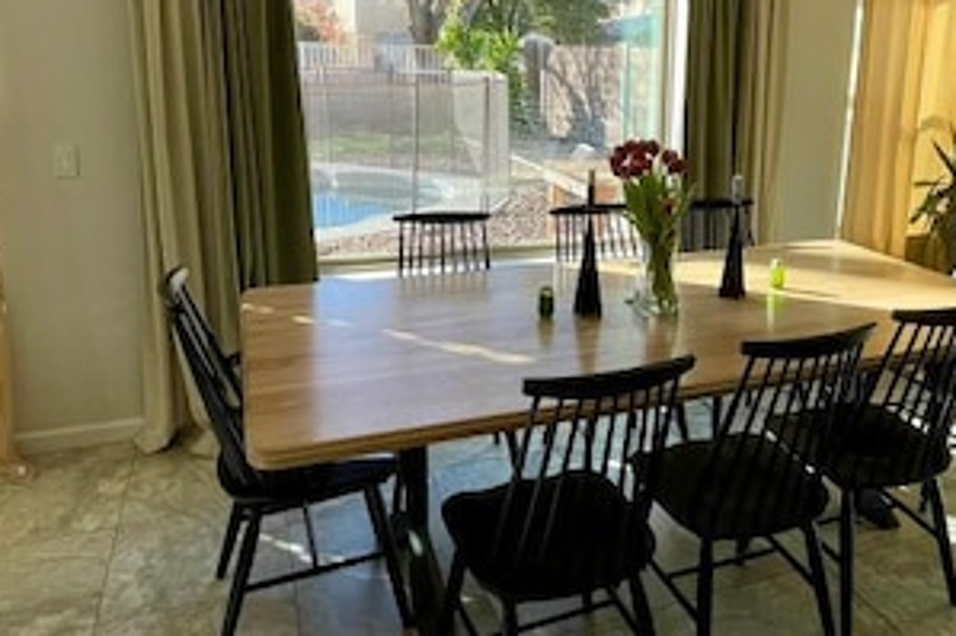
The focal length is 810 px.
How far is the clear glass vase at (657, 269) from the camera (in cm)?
242.4
